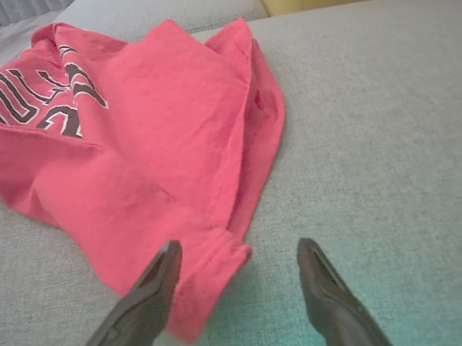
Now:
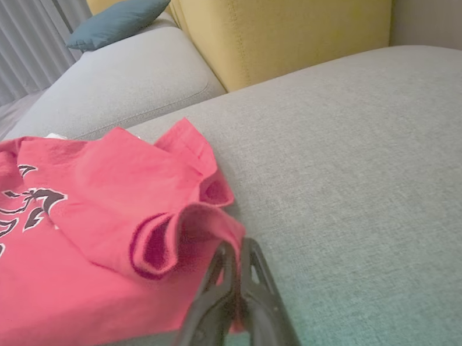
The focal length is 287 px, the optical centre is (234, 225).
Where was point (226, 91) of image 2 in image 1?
[272, 20]
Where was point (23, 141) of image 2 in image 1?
[59, 26]
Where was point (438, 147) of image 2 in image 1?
out of view
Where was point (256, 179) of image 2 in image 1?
[318, 94]
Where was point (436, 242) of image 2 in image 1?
out of view
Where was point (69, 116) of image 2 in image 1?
[101, 25]
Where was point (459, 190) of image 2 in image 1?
out of view
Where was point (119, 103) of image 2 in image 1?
[155, 17]
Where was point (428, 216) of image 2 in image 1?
out of view
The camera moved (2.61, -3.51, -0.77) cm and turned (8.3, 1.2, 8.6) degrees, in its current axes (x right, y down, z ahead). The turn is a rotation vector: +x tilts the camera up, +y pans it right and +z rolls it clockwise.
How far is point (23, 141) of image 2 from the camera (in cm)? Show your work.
In image 1: (59, 26)
Lens distortion: too large to triangulate
Depth by eye ≈ 33.6 cm
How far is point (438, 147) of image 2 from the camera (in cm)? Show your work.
In image 1: out of view, so can't triangulate
Depth by eye ≈ 20.4 cm
